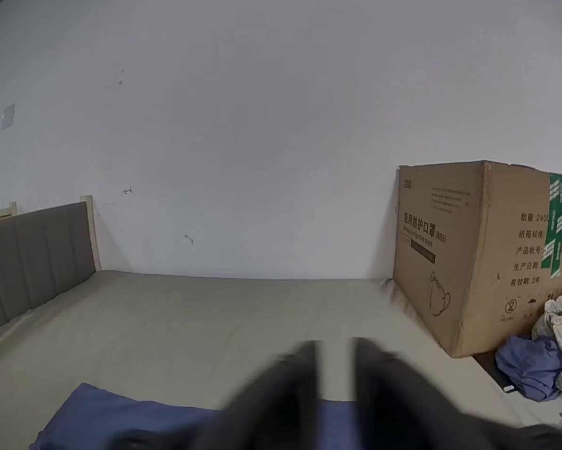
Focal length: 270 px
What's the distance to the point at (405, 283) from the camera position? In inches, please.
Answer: 37.1 inches
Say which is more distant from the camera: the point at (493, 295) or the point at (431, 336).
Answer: the point at (431, 336)
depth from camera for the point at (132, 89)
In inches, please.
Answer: 43.7 inches
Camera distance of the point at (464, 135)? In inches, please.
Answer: 38.3 inches
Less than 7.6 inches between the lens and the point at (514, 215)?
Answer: no
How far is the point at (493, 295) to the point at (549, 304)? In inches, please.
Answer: 8.2 inches
